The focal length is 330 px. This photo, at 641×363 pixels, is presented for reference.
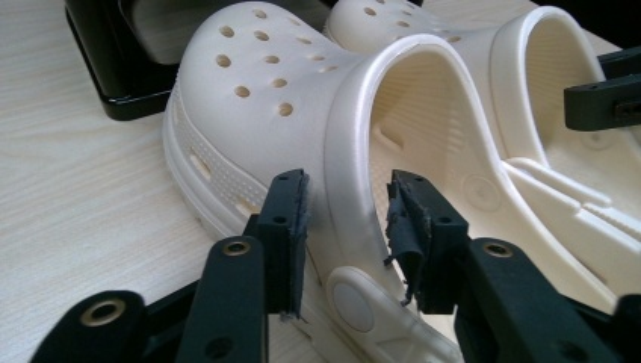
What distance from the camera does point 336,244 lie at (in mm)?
94

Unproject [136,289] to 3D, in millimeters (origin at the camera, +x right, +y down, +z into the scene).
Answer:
(-81, 48, 144)

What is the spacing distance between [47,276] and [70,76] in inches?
5.72

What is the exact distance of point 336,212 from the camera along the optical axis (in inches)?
3.66

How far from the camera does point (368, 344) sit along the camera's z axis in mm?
92

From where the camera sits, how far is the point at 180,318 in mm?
65

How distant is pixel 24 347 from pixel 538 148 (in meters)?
0.22

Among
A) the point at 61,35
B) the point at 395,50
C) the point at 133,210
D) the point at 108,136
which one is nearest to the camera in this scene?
the point at 395,50

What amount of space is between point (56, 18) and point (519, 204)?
344mm

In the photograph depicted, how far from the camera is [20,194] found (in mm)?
163

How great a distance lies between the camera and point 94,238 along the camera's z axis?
155 millimetres

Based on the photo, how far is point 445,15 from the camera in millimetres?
372

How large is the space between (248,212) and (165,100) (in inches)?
4.99

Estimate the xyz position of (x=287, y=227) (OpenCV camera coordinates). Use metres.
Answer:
(-0.007, 0.010, 0.072)

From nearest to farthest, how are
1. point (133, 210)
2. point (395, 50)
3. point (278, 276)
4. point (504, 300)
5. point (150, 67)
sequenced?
point (504, 300), point (278, 276), point (395, 50), point (133, 210), point (150, 67)

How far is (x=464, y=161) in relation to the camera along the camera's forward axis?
0.15 meters

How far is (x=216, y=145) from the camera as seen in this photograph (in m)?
0.13

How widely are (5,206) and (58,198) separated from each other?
21 millimetres

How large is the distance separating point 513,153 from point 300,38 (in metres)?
0.12

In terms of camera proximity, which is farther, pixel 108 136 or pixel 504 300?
pixel 108 136

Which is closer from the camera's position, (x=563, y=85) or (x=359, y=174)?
(x=359, y=174)

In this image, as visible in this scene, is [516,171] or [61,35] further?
[61,35]

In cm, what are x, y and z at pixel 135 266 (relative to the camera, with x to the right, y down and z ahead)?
(-8.5, 3.9, 15.0)
